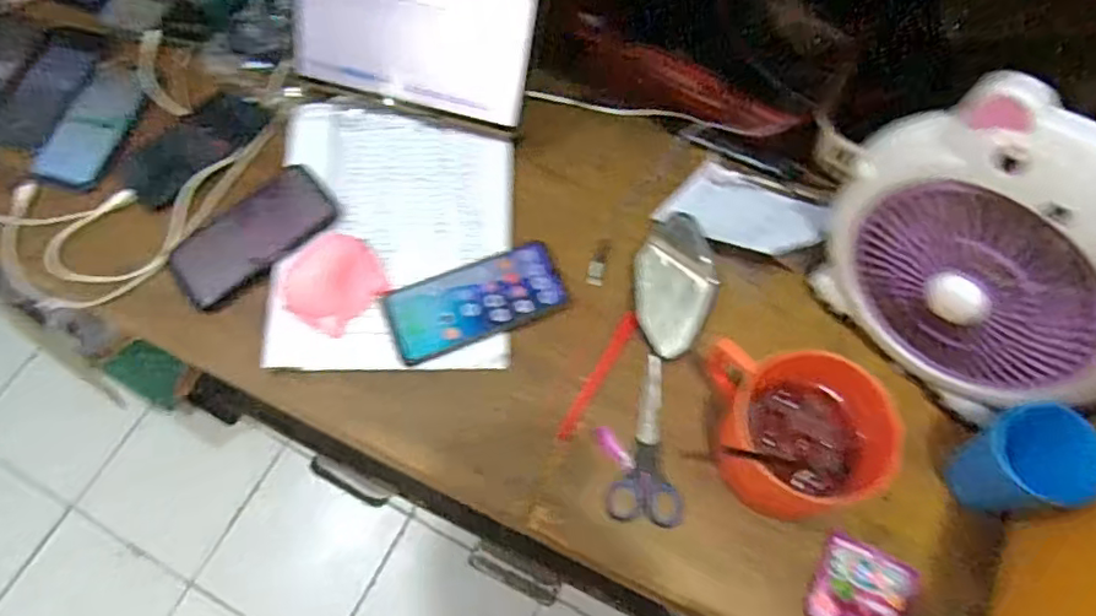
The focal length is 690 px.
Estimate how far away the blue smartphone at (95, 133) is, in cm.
76.7
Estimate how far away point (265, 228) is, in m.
0.69
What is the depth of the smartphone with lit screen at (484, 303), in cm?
67.2
